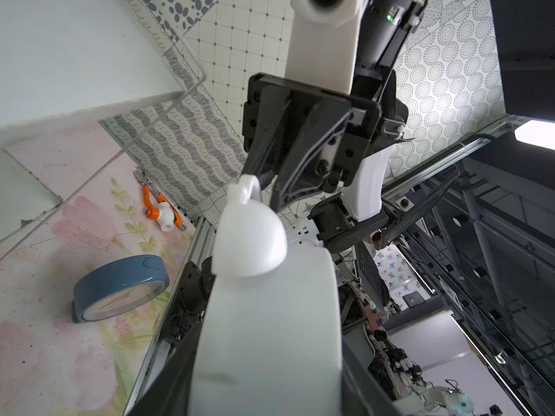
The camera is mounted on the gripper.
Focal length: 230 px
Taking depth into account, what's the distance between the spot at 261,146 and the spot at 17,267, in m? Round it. 0.39 m
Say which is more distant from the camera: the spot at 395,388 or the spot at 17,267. the spot at 17,267
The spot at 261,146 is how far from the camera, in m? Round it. 0.13 m
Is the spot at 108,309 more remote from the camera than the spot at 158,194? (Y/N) N
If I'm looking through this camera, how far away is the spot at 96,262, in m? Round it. 0.39 m
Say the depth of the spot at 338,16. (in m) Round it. 0.13 m
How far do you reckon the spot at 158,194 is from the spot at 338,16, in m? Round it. 0.61 m
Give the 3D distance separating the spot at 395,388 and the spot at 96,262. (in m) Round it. 0.48 m
